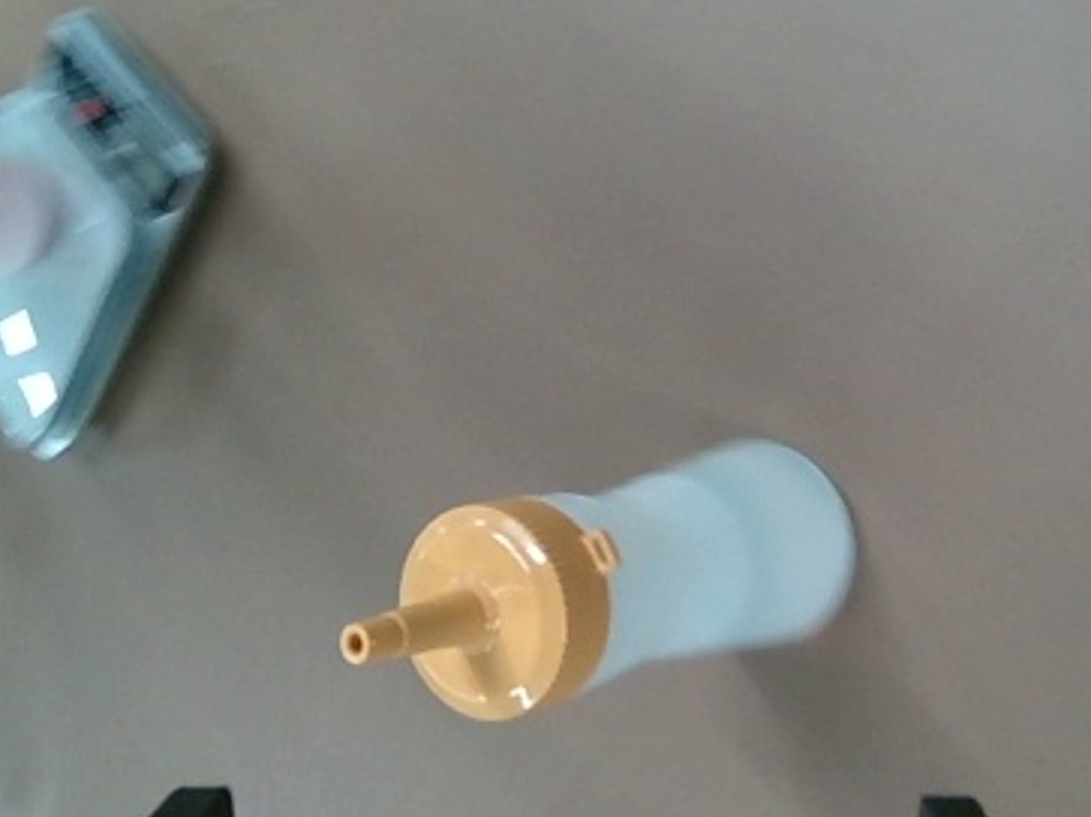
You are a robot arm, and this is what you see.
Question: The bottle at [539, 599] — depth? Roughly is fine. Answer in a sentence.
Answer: The depth of the bottle at [539, 599] is 27 centimetres.

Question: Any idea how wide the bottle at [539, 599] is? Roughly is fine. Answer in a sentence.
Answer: To fit around the bottle at [539, 599], the fingers should spread 5 centimetres.

